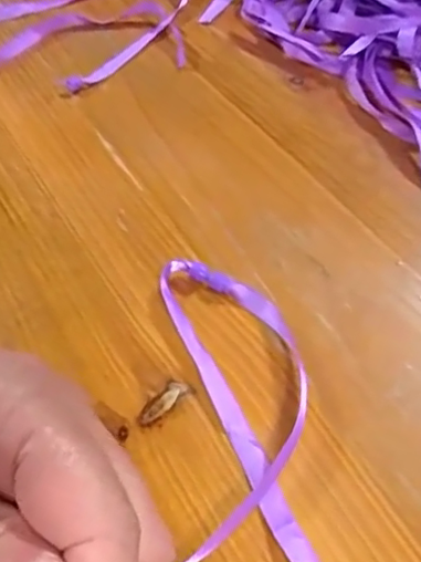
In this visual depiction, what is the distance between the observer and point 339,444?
9.90 inches

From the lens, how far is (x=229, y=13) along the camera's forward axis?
475 mm

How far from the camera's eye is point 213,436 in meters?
0.256

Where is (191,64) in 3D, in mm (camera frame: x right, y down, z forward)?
(-12, -141, 428)

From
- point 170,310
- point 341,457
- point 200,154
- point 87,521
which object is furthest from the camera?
point 200,154

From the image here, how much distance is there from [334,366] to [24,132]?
0.783ft

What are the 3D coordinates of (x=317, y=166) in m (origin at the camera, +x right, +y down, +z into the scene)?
(0.060, -0.063, 0.361)

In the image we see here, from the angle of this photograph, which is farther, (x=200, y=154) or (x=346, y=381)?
(x=200, y=154)

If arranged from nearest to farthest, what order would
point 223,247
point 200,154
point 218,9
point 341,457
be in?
point 341,457 → point 223,247 → point 200,154 → point 218,9

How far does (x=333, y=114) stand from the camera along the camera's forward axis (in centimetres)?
39.1

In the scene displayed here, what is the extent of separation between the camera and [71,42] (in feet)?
1.497

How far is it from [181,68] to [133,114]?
5.5 centimetres

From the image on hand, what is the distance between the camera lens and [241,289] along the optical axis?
296 mm

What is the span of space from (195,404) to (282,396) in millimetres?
37

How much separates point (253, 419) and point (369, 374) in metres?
0.054

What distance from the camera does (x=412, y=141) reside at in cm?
36.8

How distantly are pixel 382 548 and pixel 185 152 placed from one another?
23.6cm

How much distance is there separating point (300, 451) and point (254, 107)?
227 millimetres

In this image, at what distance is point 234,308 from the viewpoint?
0.298 meters

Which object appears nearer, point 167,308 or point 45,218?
point 167,308

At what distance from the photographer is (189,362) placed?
0.903 feet

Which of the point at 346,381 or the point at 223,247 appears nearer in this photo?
the point at 346,381

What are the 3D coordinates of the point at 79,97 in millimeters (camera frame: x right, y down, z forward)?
(-83, -114, 411)
